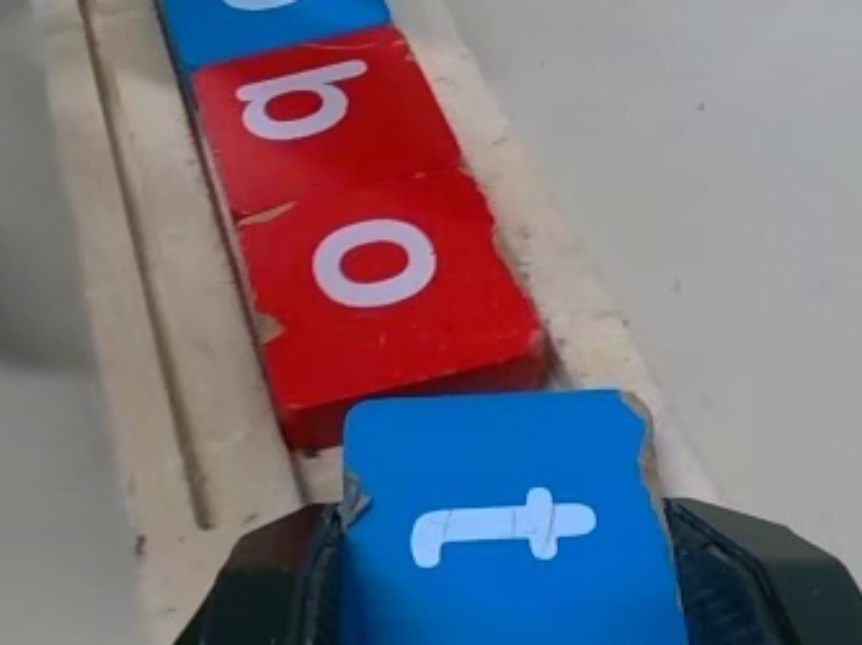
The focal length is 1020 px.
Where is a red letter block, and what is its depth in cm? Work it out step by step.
Location: (383, 287)
Endpoints: (263, 338), (504, 268)
Span in the image = √((504 - 263)² + (338 - 268)²) = 251 px
Real span ≈ 2.7 cm
Depth = focal length · real span / span in the image = 1020 · 2.7 / 251 = 11.0 cm
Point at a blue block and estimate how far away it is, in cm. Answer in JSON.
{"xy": [509, 592], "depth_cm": 8.8}
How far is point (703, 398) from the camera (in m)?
0.115
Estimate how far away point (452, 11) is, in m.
0.156
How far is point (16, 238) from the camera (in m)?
0.133
